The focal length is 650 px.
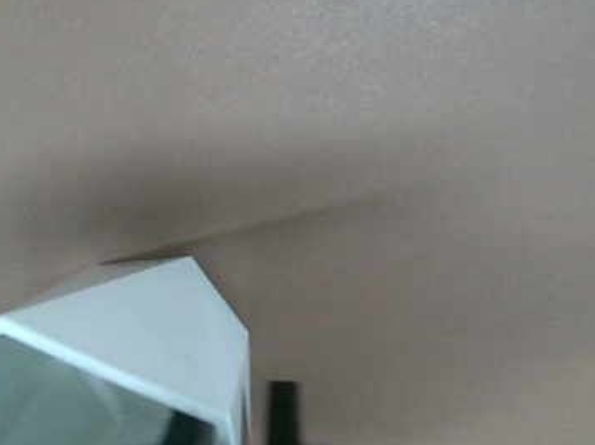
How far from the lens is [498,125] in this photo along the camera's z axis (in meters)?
0.208

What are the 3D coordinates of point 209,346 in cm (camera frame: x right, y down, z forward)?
(-2.2, 3.1, 16.5)

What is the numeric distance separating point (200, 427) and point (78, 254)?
98 millimetres

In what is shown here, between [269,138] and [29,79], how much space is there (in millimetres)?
80

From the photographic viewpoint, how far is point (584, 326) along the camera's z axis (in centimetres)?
22.0

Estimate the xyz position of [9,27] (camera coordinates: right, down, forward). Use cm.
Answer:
(-9.2, -6.2, 20.2)

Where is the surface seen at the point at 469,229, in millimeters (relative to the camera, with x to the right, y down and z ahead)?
(56, 2, 214)

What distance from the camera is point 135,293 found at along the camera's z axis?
17.4cm

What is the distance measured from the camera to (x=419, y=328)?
221mm

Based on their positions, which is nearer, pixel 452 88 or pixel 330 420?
pixel 452 88

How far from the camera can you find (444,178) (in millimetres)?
211

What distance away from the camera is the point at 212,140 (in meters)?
0.209

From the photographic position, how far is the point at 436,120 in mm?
207

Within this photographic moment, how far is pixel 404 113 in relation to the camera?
0.207m

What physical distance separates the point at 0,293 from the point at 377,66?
5.75 inches

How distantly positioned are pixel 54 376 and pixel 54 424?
0.047ft

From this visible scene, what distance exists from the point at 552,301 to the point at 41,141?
0.578 feet

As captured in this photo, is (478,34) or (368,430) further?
(368,430)

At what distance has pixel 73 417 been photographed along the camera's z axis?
208 millimetres

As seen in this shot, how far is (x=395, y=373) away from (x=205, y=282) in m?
0.071

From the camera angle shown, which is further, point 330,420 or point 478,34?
point 330,420
